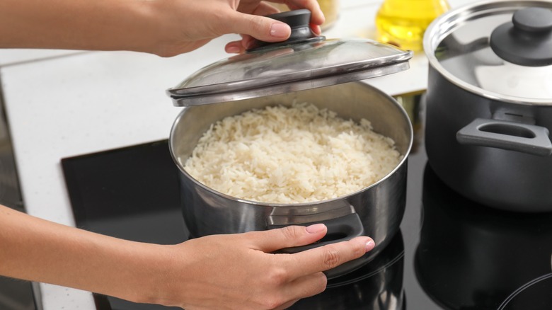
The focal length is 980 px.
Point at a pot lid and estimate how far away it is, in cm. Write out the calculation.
Pixel: (290, 66)
Edge pixels: (167, 92), (411, 52)
Size in the image = √((411 - 167)² + (92 - 52)²) = 247 px
Real size ≈ 20.0 cm
Distance = focal length × real size / size in the image = 980 × 20.0 / 247 = 79.4 cm
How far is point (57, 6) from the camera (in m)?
0.943
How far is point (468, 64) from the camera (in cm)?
90.7
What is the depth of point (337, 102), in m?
1.002
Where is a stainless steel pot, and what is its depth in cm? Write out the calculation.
Pixel: (337, 211)
Edge pixels: (180, 178), (405, 171)
Size in the image = √((405 - 180)² + (178 - 171)²) = 225 px
Real size ≈ 19.3 cm
Distance = focal length × real size / size in the image = 980 × 19.3 / 225 = 84.1 cm
